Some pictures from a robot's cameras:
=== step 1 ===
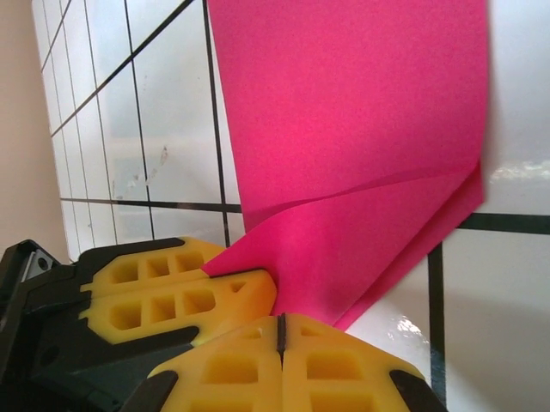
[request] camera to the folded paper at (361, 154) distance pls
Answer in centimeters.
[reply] 9.8cm
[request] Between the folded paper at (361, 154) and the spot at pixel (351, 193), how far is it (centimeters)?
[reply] 1.1cm
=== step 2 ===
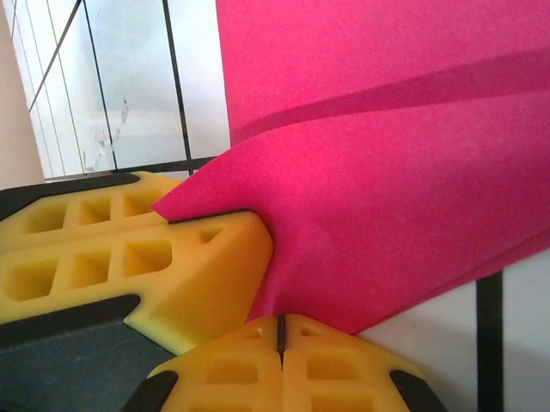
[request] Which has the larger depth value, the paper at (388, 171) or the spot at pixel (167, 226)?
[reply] the spot at pixel (167, 226)
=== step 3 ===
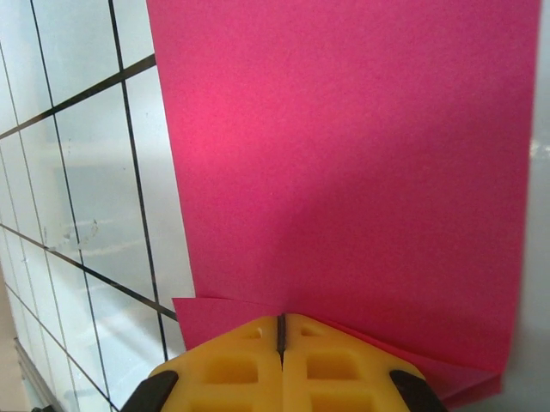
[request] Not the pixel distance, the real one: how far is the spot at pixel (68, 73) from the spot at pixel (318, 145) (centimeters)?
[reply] 16.4cm
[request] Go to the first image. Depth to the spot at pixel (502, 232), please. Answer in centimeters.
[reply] 7.4cm
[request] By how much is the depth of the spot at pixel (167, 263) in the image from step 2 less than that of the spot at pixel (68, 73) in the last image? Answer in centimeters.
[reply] 9.3cm
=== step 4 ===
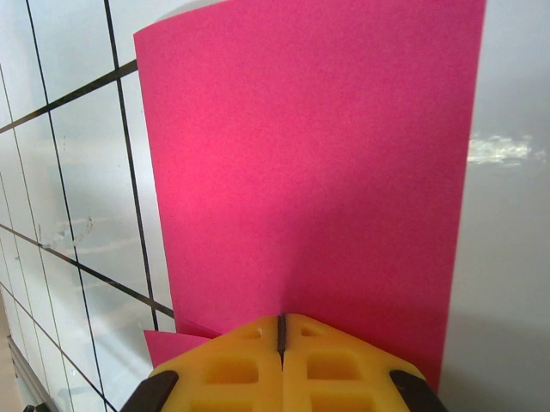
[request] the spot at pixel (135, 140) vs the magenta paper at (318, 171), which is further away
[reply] the spot at pixel (135, 140)
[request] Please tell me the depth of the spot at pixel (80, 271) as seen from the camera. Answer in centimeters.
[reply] 22.1cm
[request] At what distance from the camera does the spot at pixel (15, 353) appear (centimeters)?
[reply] 53.7cm
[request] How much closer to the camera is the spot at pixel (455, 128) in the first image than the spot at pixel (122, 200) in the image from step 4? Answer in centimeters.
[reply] 7.8cm
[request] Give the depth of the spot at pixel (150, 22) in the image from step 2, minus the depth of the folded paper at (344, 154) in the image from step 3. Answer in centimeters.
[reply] 5.7cm
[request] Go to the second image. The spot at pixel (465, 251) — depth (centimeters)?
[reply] 5.5cm
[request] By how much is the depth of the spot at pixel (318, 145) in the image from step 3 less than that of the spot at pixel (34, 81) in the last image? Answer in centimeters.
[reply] 13.6cm
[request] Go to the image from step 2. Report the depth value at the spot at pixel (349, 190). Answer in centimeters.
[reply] 6.8cm
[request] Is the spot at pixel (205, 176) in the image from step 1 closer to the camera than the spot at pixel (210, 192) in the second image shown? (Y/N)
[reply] N
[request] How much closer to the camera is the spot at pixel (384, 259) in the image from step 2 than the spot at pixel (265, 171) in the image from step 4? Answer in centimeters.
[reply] 2.3cm
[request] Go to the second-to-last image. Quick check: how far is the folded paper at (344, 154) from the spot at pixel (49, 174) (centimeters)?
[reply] 23.8cm
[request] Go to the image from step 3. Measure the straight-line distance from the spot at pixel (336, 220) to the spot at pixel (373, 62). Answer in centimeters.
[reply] 3.4cm
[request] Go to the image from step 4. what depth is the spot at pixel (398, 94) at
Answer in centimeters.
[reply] 6.3cm
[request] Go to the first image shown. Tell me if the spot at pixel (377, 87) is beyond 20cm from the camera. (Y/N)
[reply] N
